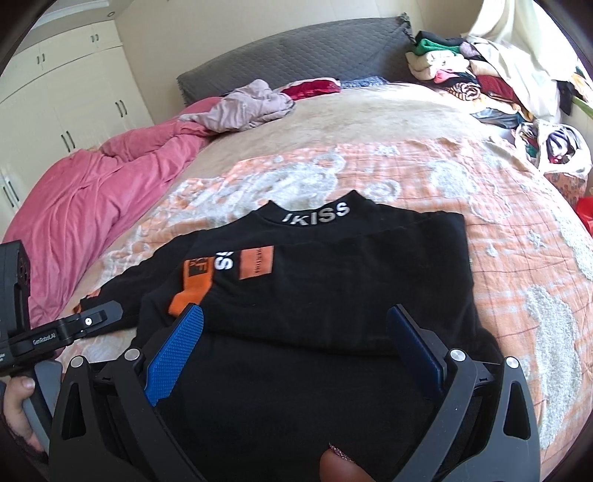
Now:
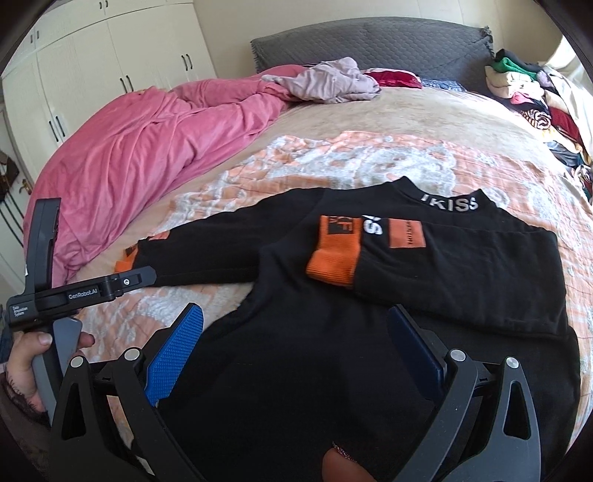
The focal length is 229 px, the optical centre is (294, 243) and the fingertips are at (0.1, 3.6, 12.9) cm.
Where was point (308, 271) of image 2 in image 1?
[170, 312]
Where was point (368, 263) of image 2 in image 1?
[212, 299]
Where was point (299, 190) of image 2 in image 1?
[179, 237]
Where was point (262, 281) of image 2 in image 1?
[141, 325]
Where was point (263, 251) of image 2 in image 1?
[144, 300]
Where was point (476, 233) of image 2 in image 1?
[337, 243]
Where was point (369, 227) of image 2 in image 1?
[219, 264]
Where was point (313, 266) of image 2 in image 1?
[172, 308]
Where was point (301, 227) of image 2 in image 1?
[176, 272]
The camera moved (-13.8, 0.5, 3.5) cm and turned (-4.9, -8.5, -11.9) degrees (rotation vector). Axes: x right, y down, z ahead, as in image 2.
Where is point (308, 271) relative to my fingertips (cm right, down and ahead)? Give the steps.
In image 1: (170, 312)
Lens distortion: too large to triangulate
Depth ≈ 22.4 cm
Right of the camera = (x − centre x) × depth ÷ focal length = (308 − 294) × 22.4 ÷ 229 = 1.4 cm
Down from the camera = (y − centre y) × depth ÷ focal length = (271 − 243) × 22.4 ÷ 229 = 2.7 cm
From the fingertips = (right, down, depth) − fingertips = (1.4, 2.7, 22.4) − (0.1, 3.6, 12.9) = (1.3, -0.9, 9.5) cm
Is that point where the fingertips would close? no
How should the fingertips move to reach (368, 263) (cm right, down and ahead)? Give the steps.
In image 1: (212, 299)
Lens distortion: too large to triangulate
Depth ≈ 21.4 cm
Right of the camera ≈ 7.2 cm
Down from the camera ≈ 1.9 cm
From the fingertips = (right, down, depth) − fingertips = (7.2, 1.9, 21.4) − (0.1, 3.6, 12.9) = (7.1, -1.7, 8.5) cm
Is that point where the fingertips would close? no
